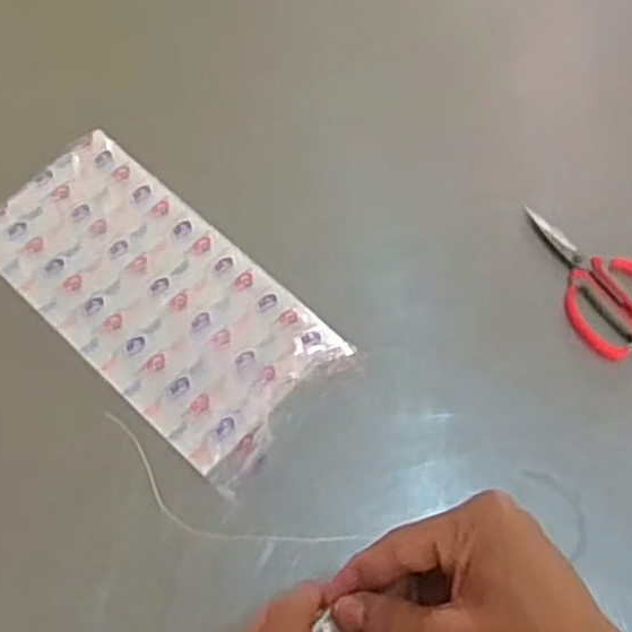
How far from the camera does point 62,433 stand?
2.209 feet

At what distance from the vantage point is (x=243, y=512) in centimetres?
62.6

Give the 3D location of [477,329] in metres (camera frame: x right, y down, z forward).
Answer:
(0.135, 0.011, 0.716)

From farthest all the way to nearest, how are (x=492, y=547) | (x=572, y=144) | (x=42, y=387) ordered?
(x=572, y=144), (x=42, y=387), (x=492, y=547)

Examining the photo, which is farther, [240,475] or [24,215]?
[24,215]

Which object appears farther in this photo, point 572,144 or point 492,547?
point 572,144

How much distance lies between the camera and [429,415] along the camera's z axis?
2.230 ft

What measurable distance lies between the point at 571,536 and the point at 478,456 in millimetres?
87

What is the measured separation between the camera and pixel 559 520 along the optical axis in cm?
64.1

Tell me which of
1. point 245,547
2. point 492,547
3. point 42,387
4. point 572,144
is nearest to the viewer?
point 492,547

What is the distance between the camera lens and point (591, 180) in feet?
6.987

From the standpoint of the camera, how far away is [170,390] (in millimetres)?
673

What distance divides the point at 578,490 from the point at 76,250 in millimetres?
452

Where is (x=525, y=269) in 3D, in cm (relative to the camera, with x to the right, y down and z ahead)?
(17.6, -3.9, 72.4)

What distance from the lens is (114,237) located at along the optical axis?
73.2cm

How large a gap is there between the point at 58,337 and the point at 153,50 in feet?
2.388

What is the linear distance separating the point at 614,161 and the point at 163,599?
1784 mm

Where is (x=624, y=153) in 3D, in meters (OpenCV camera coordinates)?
(0.745, -0.394, 2.069)

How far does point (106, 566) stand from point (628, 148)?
1.795 m

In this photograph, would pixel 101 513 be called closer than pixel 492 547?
No

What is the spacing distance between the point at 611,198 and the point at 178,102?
4.156 ft

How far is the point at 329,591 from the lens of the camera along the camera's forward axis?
1.273ft

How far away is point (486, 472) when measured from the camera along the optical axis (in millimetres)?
666
